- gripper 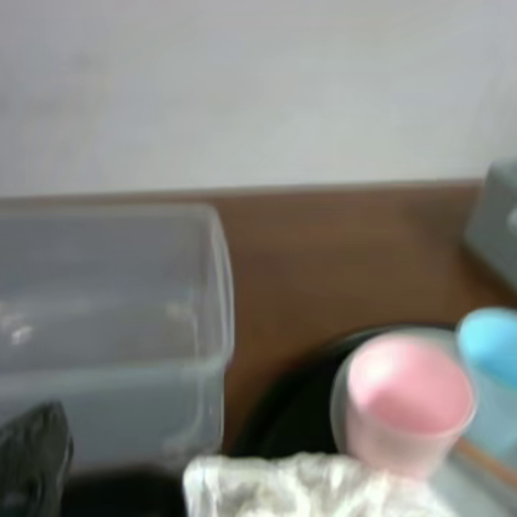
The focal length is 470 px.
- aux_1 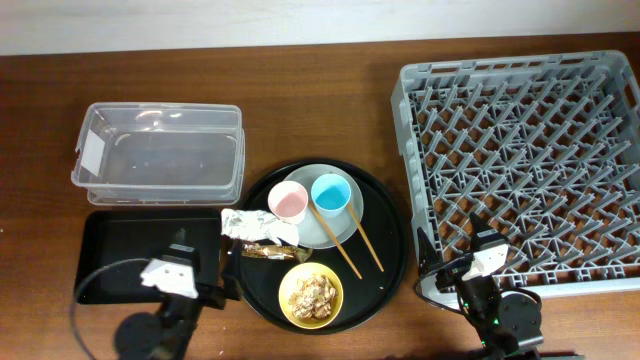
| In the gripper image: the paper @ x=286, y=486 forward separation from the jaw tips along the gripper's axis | 0.118 metres |
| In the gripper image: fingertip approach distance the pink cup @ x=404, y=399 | 0.159 metres |
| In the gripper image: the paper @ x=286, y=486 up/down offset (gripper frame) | 0.170 metres down |
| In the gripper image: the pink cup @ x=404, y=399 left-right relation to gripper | right |
